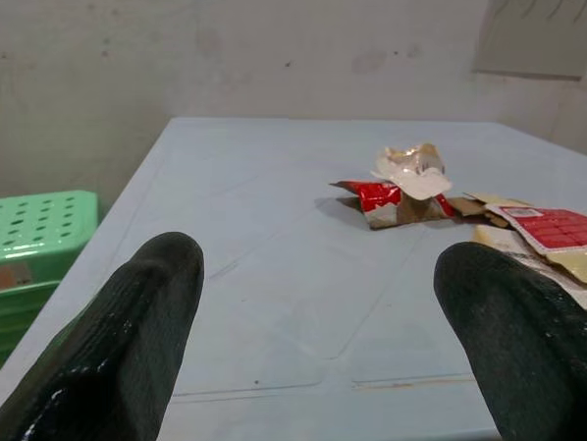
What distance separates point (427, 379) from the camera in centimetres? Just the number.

22

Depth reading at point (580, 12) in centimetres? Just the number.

91

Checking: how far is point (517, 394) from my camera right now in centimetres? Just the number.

7

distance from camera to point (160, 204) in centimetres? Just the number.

43

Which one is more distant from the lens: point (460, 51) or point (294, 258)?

point (460, 51)

